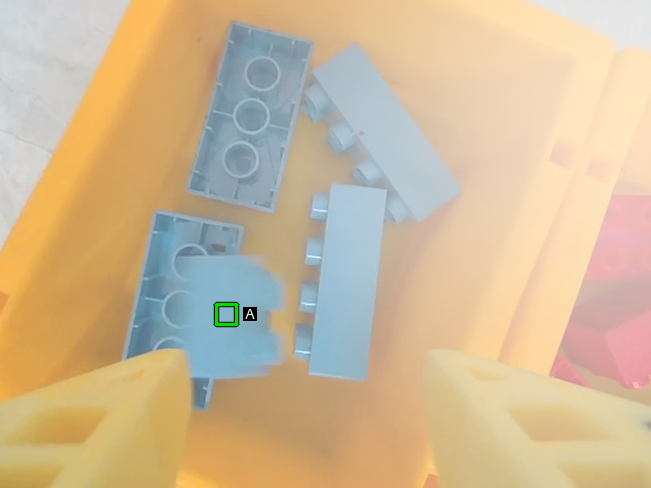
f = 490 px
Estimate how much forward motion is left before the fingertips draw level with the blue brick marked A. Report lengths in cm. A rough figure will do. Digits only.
5
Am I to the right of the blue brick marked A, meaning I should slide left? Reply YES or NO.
YES
